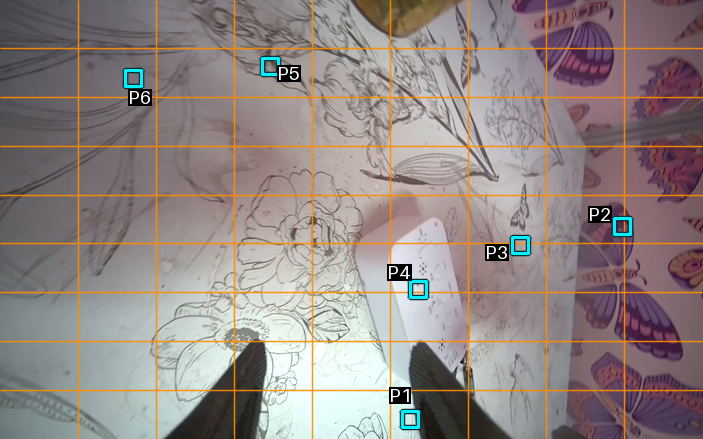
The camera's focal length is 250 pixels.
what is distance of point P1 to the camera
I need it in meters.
0.263 m
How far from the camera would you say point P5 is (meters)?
0.181 m
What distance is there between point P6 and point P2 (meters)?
0.940 m
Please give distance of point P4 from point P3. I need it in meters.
0.338 m
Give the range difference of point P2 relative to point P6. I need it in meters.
0.466 m
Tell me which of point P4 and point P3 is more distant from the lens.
Point P3
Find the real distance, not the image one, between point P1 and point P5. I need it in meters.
0.342 m
